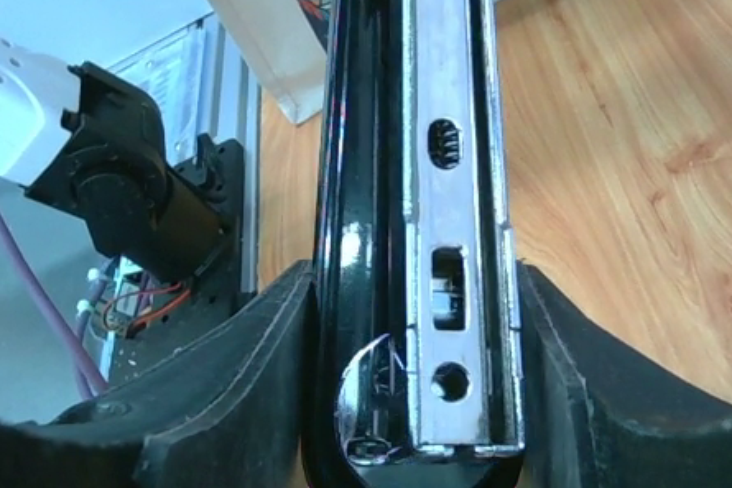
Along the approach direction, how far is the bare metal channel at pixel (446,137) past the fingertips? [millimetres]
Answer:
Around 11 millimetres
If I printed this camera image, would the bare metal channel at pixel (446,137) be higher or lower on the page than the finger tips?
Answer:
Higher
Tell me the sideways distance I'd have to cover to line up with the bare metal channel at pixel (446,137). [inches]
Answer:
0.5 inches right
